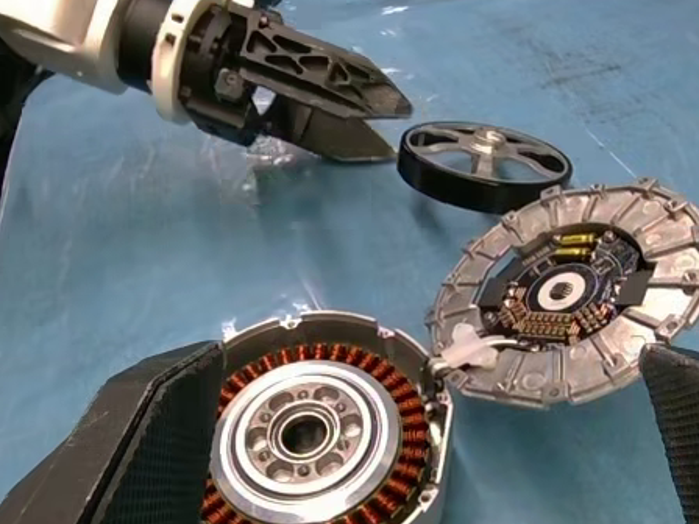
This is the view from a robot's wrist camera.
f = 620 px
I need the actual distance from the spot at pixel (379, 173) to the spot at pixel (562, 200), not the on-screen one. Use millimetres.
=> 134 mm
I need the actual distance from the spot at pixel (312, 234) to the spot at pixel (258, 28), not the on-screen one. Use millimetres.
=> 97 mm
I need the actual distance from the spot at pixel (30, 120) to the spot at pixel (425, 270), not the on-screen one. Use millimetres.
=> 327 mm
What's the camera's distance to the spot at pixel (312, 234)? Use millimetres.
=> 311 mm
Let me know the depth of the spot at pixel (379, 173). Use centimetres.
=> 34.4 cm
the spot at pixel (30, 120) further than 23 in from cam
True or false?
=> False
